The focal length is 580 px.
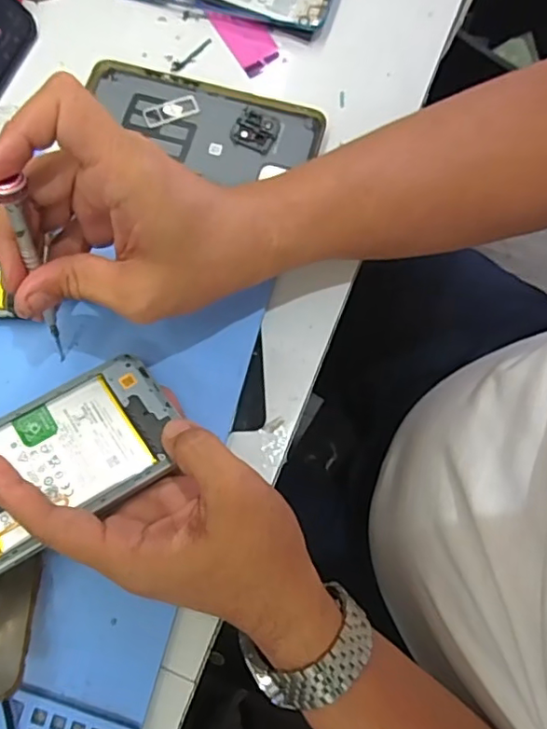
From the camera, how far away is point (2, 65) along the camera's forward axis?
1.302 feet

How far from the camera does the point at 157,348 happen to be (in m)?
0.345

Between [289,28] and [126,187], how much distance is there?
0.836ft

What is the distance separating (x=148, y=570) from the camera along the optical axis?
24.6 centimetres

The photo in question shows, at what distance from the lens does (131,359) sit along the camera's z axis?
0.326 meters

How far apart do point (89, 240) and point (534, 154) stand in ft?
0.809

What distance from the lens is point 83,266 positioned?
0.281 meters

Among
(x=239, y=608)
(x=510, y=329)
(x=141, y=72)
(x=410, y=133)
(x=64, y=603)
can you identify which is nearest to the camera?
(x=239, y=608)

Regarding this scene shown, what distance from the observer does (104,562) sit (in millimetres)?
248

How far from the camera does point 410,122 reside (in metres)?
0.344

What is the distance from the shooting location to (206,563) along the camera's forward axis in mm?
248

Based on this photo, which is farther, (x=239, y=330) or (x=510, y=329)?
(x=510, y=329)

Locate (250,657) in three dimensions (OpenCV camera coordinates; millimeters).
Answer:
(-14, 153, 294)

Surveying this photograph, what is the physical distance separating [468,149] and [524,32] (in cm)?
88.2

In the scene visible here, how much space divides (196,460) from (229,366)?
0.322 ft

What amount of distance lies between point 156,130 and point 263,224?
15.5 cm

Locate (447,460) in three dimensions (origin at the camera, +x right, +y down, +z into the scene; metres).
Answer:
(0.105, 0.061, 0.370)

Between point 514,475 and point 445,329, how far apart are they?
0.255 meters

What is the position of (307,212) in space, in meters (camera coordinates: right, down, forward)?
(0.015, -0.078, 0.307)

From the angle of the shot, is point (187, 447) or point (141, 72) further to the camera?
point (141, 72)

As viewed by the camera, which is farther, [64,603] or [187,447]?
[64,603]

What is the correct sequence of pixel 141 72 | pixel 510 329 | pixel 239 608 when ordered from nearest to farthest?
pixel 239 608 → pixel 141 72 → pixel 510 329

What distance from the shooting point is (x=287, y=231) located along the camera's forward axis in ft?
0.994
